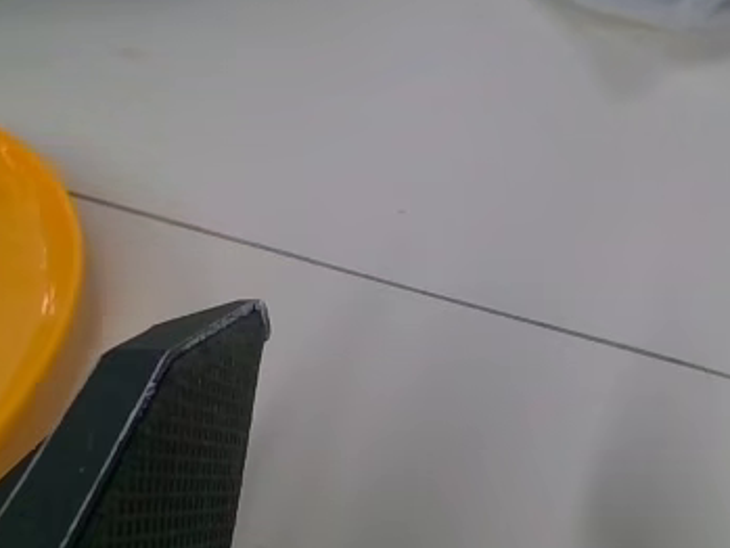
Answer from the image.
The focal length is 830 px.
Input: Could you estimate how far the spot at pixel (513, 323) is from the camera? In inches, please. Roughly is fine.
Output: 9 in
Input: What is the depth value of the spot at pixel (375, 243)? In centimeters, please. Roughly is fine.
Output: 25 cm
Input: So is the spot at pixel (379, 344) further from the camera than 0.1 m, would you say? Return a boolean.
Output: True
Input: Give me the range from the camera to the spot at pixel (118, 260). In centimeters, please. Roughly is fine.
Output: 24 cm
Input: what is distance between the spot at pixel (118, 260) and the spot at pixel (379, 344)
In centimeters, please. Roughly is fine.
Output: 8 cm
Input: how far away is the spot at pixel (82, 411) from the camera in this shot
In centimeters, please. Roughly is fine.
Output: 7 cm
